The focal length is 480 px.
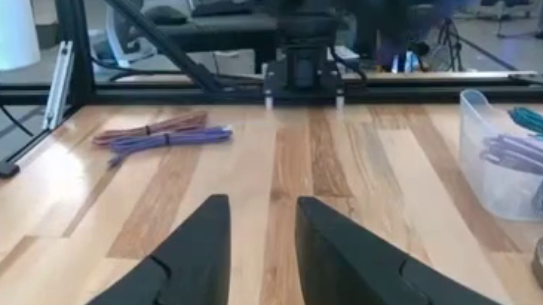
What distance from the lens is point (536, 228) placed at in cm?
44.2

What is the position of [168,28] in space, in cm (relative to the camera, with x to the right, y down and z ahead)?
(-22.9, -27.5, 104.9)

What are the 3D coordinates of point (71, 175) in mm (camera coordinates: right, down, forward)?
(-229, 26, 537)

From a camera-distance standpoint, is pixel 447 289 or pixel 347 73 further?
pixel 347 73

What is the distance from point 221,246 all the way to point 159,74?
805mm

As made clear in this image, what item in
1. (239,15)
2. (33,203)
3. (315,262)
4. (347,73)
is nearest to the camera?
(315,262)

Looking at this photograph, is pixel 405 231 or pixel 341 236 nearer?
pixel 341 236

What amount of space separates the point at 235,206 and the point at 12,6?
4.433 metres

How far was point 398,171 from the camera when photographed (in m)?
0.544

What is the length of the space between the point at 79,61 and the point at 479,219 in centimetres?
59.9

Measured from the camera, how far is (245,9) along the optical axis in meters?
1.183

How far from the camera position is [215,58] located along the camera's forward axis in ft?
3.426

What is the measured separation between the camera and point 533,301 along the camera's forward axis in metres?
0.362

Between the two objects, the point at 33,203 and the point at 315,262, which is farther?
the point at 33,203

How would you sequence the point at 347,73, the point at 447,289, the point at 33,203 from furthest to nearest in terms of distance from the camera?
the point at 347,73
the point at 33,203
the point at 447,289

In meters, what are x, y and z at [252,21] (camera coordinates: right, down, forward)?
(-0.043, -0.294, 1.077)

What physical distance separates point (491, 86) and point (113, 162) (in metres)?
0.577

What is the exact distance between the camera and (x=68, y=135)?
646 mm

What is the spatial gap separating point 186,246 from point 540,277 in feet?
1.216

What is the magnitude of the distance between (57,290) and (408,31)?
0.354m

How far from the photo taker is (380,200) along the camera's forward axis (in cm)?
48.8

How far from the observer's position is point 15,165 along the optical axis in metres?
0.542

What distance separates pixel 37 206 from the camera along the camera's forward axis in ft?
1.544
